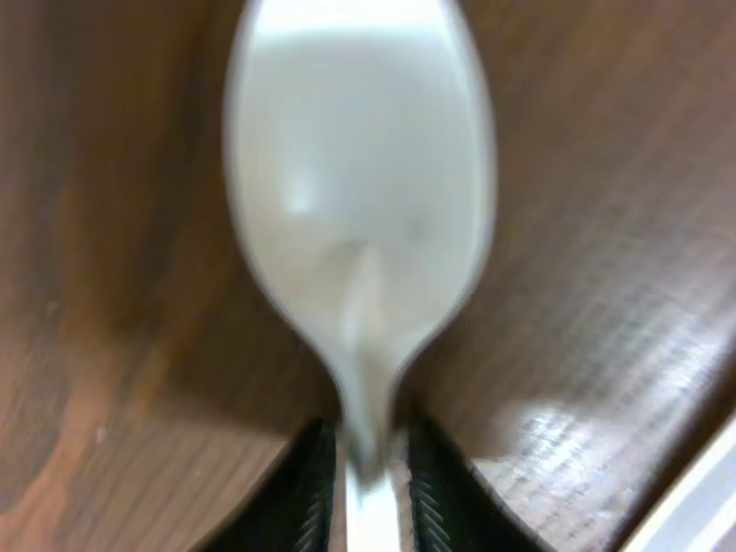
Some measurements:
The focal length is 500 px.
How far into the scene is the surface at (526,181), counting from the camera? ~7.9 centimeters.
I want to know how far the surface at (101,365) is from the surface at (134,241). ~3.0 centimeters.
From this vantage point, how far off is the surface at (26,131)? ~8.9 centimeters.
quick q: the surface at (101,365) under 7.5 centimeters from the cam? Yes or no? No.
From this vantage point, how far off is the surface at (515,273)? ~8.4 centimeters.
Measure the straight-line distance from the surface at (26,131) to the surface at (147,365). ~5.0 centimeters.
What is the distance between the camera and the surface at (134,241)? ~9.3 centimeters.
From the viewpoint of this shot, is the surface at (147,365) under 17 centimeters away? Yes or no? Yes.
